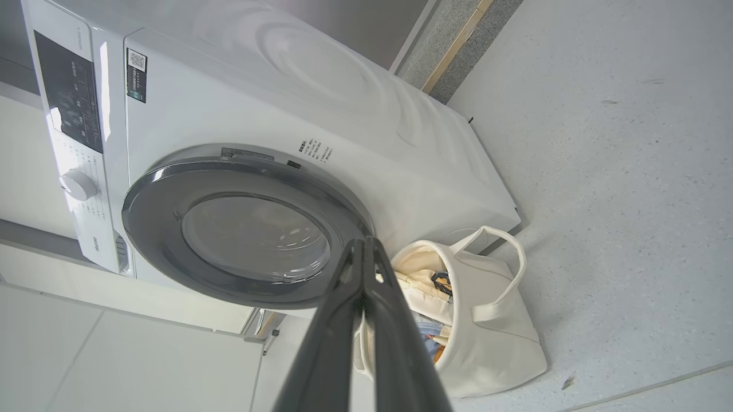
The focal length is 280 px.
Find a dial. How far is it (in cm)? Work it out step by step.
Location: (77, 184)
Opposite edges: (66, 173), (90, 197)
Size in pixels = sqrt((90 - 66)**2 + (197 - 173)**2) = 34 px
Actual size ~ 5.3 cm
Distance = focal length * actual size / size in pixels = 280 * 5.3 / 34 = 43.6 cm
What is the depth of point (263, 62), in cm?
44.2
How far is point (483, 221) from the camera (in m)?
0.551
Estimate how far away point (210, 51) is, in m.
0.393
